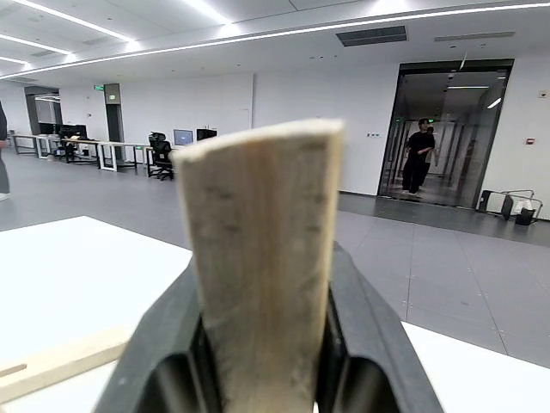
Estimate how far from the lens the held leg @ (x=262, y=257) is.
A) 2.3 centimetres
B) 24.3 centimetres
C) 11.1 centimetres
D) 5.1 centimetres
D
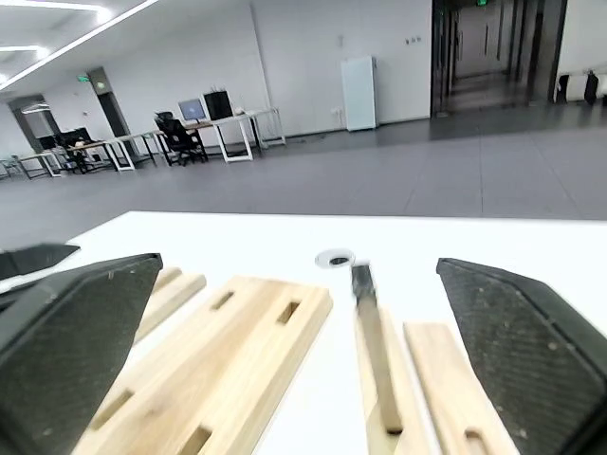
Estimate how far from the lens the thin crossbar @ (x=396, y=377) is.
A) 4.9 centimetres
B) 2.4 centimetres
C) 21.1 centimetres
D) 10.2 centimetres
C
